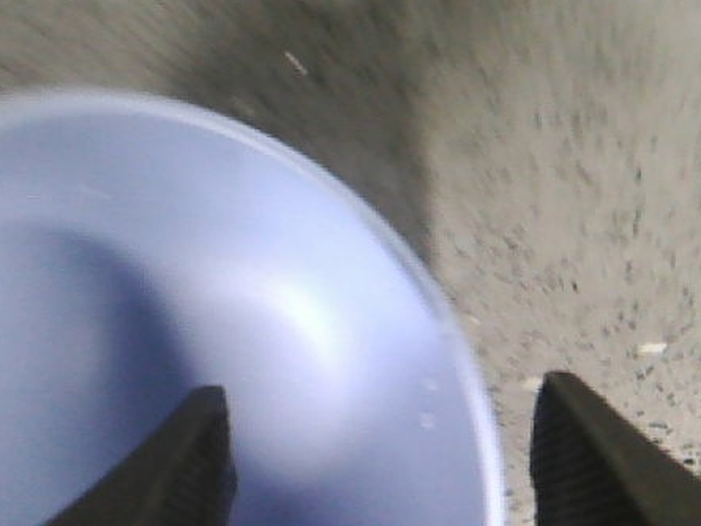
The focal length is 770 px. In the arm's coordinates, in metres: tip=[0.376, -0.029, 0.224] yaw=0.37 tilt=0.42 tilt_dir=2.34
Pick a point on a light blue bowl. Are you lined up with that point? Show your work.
Light blue bowl: pixel (93, 255)
Spot straight below the gripper: (425, 385)
Error right in the picture ≈ -0.089 m
Error up in the picture ≈ 0.029 m
Picture right, in the arm's axes = (cos(yaw), sin(yaw)) = (cos(0.37), sin(0.37)) = (0.932, 0.362)
Picture up, in the arm's axes = (-sin(yaw), cos(yaw)) = (-0.362, 0.932)
Move = error right × picture right + error up × picture up = -0.089 × (0.932, 0.362) + 0.029 × (-0.362, 0.932) = (-0.093, -0.005) m
New position = tip + move = (0.376, -0.029) + (-0.093, -0.005) = (0.283, -0.034) m
Distance to move = √((-0.093)² + (-0.005)²) = 0.093 m
Lined up (within 0.02 m)? 0.093 ≥ 0.02, so no
